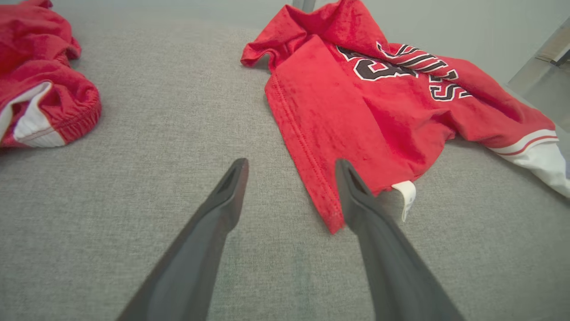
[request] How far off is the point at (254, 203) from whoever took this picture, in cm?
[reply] 16.4
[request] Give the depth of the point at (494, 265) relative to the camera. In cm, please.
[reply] 17.9
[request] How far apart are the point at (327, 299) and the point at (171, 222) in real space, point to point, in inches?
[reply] 4.5
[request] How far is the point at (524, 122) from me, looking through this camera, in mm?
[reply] 278
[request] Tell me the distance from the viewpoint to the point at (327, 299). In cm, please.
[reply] 14.1
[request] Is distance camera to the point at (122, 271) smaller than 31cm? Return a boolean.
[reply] True
